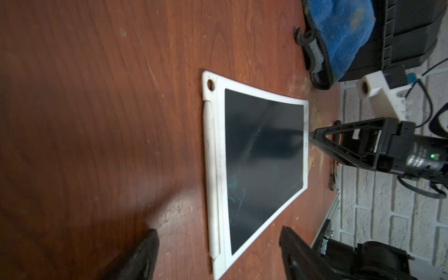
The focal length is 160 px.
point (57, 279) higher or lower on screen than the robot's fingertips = lower
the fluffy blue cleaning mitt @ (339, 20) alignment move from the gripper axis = right 19.5 centimeters, up 14.1 centimeters
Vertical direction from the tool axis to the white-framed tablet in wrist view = up
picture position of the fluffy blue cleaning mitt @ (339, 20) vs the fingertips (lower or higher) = higher
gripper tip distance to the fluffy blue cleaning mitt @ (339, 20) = 34.8 centimeters
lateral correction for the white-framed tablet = right
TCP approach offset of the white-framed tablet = 9.6 centimeters
